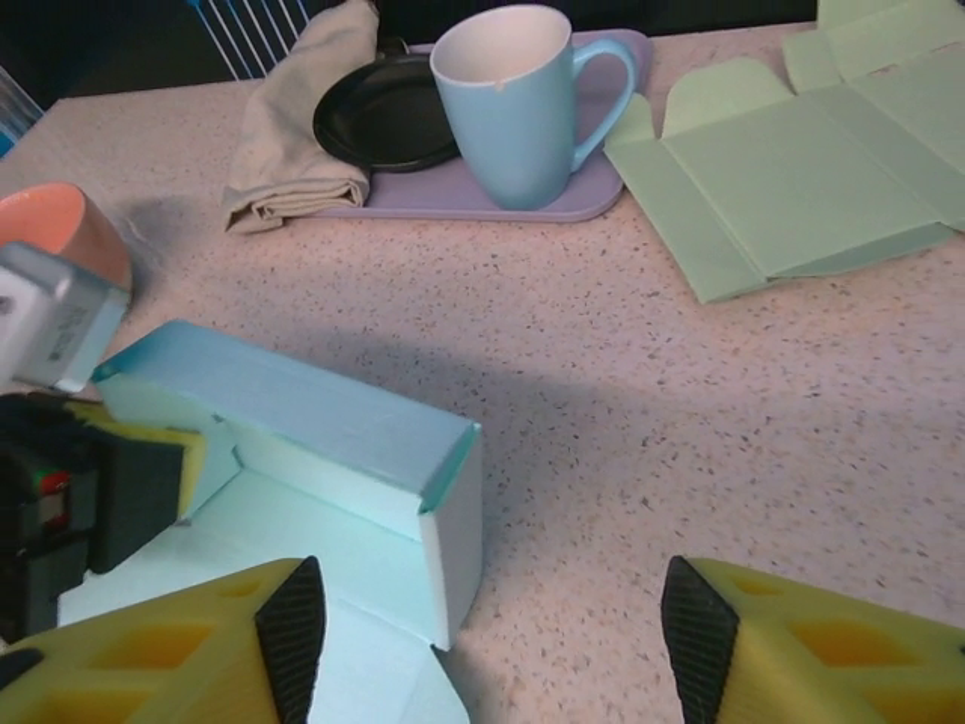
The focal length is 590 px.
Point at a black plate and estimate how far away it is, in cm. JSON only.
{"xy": [380, 119], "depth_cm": 48.0}
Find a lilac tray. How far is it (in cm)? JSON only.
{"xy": [444, 192], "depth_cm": 43.6}
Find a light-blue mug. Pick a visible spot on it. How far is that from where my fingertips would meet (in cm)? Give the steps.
Where the fingertips would meet: pixel (493, 587), depth: about 9.3 cm
Light-blue mug: pixel (507, 98), depth: about 32.4 cm
Forward = object depth - fingertip depth = 32.4 - 9.3 = 23.1 cm
Right of the fingertips: about 1.1 cm
Down from the fingertips: about -18.3 cm
Distance = sqrt(forward^2 + right^2 + down^2) = sqrt(23.1^2 + 1.1^2 + (-18.3)^2) = 29.5 cm
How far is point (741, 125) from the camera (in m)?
0.398
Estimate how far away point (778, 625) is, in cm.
6.7
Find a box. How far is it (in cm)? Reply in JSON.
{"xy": [343, 468], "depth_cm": 19.8}
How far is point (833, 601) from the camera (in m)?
0.072
